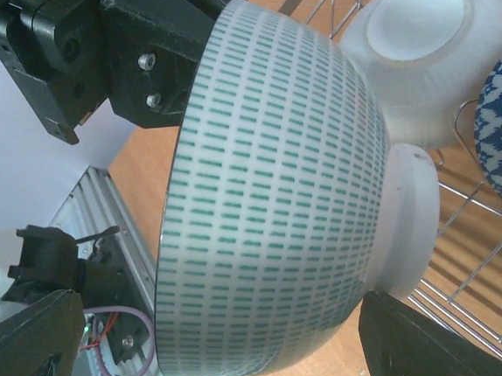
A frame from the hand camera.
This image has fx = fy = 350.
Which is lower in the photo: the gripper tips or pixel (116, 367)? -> pixel (116, 367)
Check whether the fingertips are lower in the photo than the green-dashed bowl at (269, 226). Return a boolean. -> true
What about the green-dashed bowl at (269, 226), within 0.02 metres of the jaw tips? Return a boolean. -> false
